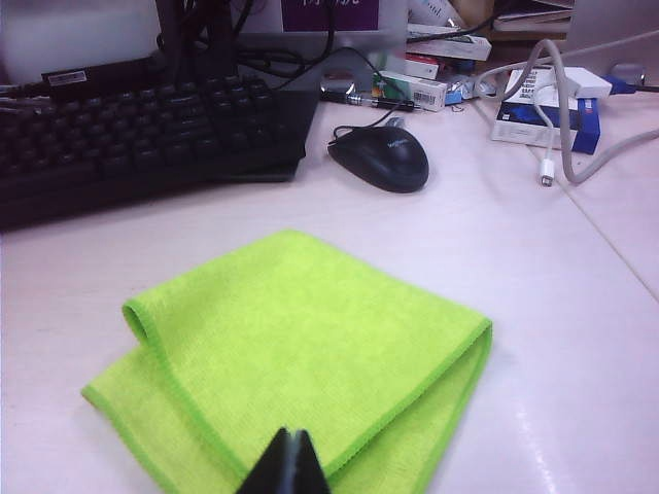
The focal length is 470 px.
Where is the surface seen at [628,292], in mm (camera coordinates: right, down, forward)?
(185, 28, 299)

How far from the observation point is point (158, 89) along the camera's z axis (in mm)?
454

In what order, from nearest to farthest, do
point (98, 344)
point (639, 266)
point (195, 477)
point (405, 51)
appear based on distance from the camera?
point (195, 477) < point (98, 344) < point (639, 266) < point (405, 51)

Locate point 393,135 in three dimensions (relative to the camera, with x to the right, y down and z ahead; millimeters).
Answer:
(49, -100, 412)

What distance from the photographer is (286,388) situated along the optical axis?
22.9 centimetres

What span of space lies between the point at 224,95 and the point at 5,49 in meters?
0.323

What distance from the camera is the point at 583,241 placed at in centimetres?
34.2

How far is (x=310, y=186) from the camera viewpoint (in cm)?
41.4

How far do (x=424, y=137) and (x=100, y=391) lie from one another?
384 millimetres

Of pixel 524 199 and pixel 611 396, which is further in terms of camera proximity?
pixel 524 199

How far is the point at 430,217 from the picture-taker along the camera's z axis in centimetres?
37.1

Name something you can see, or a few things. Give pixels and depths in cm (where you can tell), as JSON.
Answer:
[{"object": "rag", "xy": [300, 354], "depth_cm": 24.5}, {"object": "white cable", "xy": [548, 167]}, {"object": "small blue-and-white box", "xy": [547, 107], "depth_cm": 48.6}]

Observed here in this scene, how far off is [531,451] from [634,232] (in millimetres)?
216

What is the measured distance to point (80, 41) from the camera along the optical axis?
1.827 ft

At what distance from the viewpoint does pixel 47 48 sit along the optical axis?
0.560 m

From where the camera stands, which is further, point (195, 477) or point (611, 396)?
point (611, 396)

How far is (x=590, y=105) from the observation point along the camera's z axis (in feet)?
1.618

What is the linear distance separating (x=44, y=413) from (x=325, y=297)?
0.156 meters
